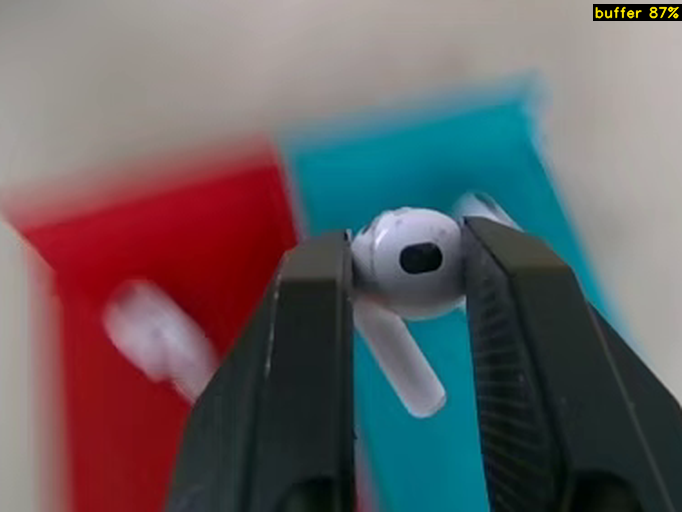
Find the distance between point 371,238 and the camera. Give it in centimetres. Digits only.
10.0
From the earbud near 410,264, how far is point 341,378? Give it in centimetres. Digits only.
3.5
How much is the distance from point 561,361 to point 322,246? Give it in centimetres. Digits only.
3.6
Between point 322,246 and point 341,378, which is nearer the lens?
point 341,378
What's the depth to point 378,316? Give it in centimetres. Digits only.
10.6
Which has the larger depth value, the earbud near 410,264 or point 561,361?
earbud near 410,264
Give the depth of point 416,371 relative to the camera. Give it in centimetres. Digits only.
11.7
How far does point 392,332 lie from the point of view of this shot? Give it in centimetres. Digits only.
11.1
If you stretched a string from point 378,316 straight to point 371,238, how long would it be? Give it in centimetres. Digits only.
1.3
